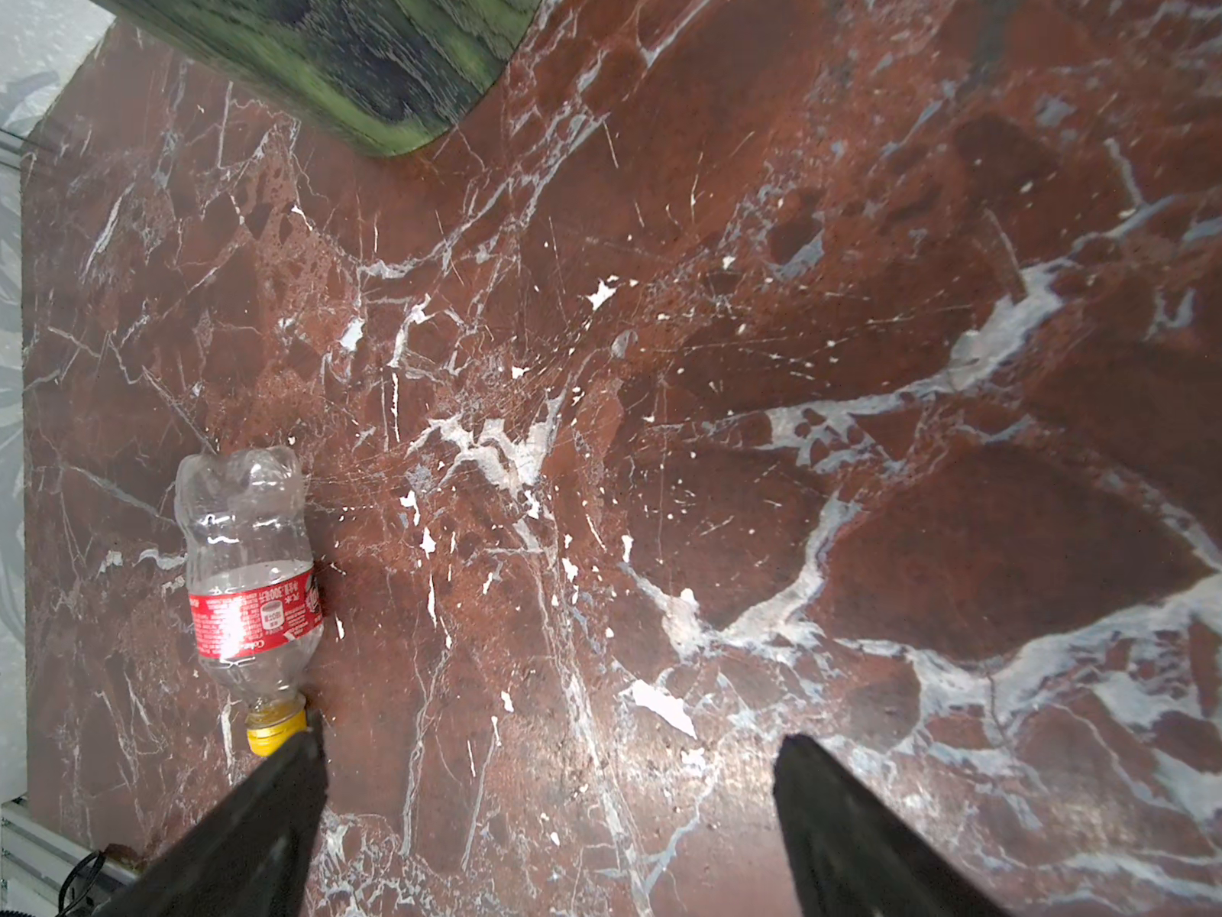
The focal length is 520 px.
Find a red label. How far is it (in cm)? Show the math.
Pixel: (253, 622)
Opposite edges: (251, 590), (264, 650)
Size in the image = √((264 − 251)² + (650 − 590)²) = 61 px
Actual size ≈ 3.0 cm
Depth = focal length × actual size ÷ size in the image = 520 × 3.0 ÷ 61 = 25.6 cm
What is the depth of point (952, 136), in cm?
16.1
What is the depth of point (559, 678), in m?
0.225
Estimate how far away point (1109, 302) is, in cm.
14.2
